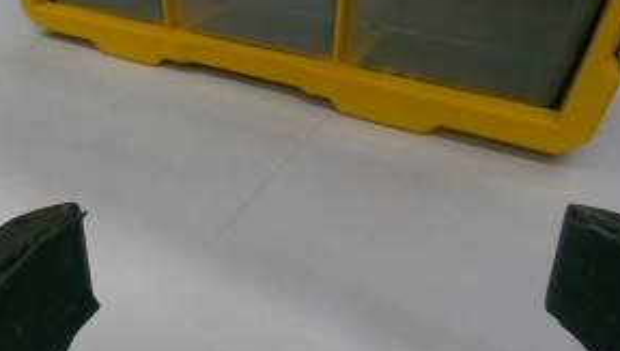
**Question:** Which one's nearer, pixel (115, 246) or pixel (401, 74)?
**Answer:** Pixel (115, 246).

